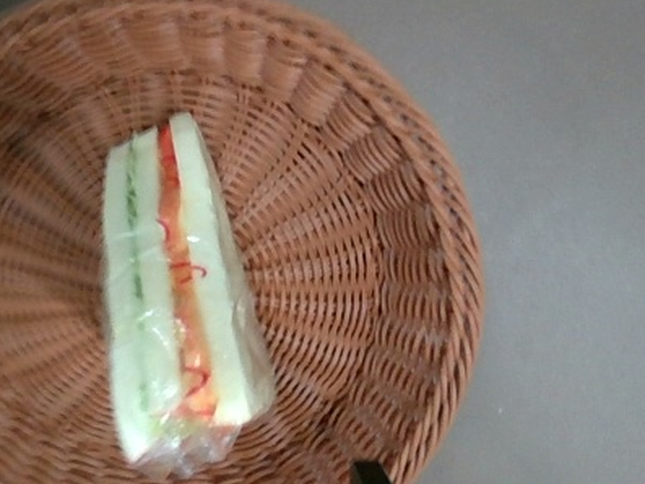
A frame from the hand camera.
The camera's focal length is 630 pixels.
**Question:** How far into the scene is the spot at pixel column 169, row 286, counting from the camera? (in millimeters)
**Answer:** About 264 mm

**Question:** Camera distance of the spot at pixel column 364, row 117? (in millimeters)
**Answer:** About 291 mm

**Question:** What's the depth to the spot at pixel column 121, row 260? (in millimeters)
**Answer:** About 269 mm

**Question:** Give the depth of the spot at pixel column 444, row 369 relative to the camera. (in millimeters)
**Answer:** About 305 mm

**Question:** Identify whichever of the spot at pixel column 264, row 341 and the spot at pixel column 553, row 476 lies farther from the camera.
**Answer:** The spot at pixel column 553, row 476

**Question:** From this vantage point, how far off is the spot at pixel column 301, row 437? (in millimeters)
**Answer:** About 336 mm

